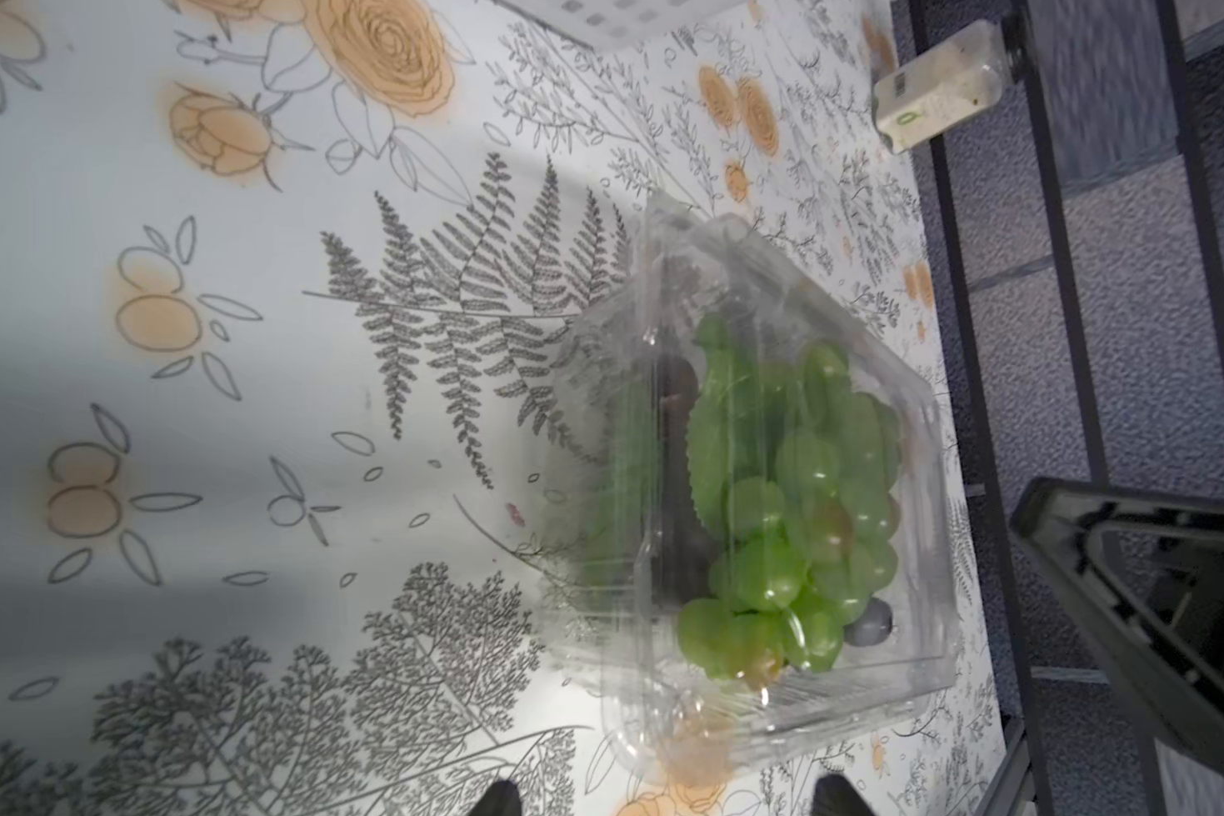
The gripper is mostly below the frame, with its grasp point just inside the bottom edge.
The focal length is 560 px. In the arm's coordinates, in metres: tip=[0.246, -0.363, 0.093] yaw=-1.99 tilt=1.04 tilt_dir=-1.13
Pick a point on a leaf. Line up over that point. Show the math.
Leaf: at (294, 62)
Spot straight below the gripper: (660, 800)
Gap right in the picture ≈ -0.055 m
Gap up in the picture ≈ 0.154 m
Picture right, in the arm's axes = (cos(yaw), sin(yaw)) = (cos(-1.99), sin(-1.99)) = (-0.407, -0.913)
Picture up, in the arm's axes = (-sin(yaw), cos(yaw)) = (0.913, -0.407)
Move = gap right * picture right + gap up * picture up = -0.055 * (-0.407, -0.913) + 0.154 * (0.913, -0.407) = (0.163, -0.012) m
Goal = tip + move = (0.246, -0.363) + (0.163, -0.012) = (0.409, -0.375) m
Distance to move = sqrt(0.163^2 + (-0.012)^2) = 0.163 m
Lined up before moving (within 0.02 m)? 0.163 >= 0.02, so no
